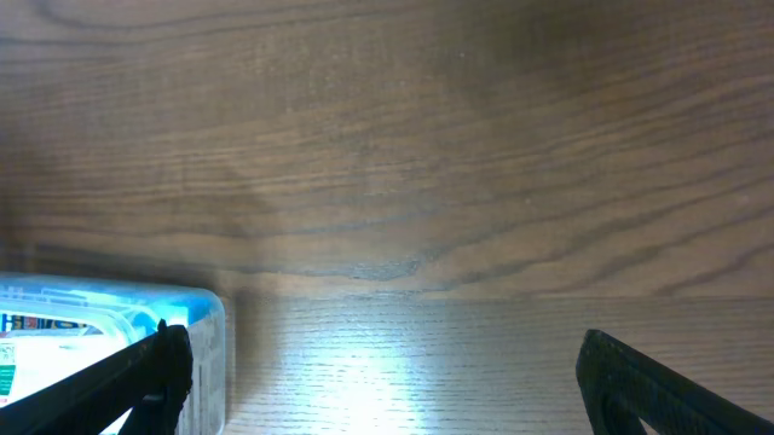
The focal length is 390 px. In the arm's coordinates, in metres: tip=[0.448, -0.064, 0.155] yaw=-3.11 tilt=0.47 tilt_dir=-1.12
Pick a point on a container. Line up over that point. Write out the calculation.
Container: pixel (52, 343)
Spot straight below the gripper: (435, 269)
Offset right in the image: about -0.246 m
Offset up in the image: about -0.051 m
Image right, in the arm's axes = (cos(yaw), sin(yaw)) = (cos(-3.11), sin(-3.11)) = (-1.000, -0.032)
Image up, in the arm's axes = (-sin(yaw), cos(yaw)) = (0.032, -1.000)
Move = offset right * image right + offset up * image up = -0.246 * (-1.000, -0.032) + (-0.051) * (0.032, -1.000) = (0.244, 0.059) m
New position = tip + move = (0.448, -0.064) + (0.244, 0.059) = (0.692, -0.005) m
Length of the move = sqrt(0.244^2 + 0.059^2) = 0.251 m
Lined up to begin with (within 0.02 m)? 0.251 >= 0.02, so no
